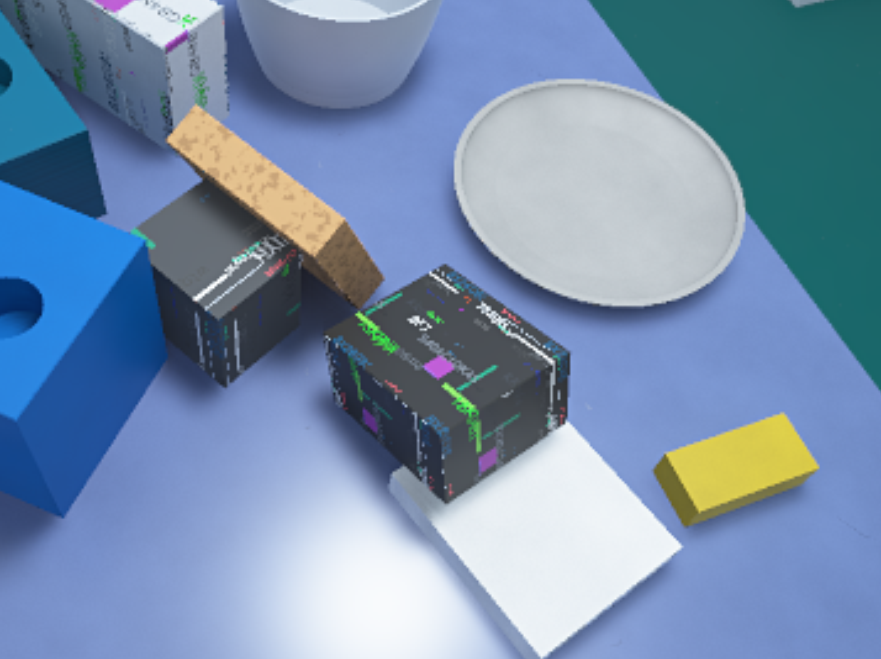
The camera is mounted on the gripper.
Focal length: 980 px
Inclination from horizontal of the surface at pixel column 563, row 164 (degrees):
0
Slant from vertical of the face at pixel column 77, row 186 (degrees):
0
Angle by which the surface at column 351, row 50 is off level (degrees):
82
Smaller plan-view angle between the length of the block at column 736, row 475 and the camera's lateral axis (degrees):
23
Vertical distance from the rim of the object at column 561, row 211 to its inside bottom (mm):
9
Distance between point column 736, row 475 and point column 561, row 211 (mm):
153
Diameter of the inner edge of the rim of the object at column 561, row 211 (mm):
133
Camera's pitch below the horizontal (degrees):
55
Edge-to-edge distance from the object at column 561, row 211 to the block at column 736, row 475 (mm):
67
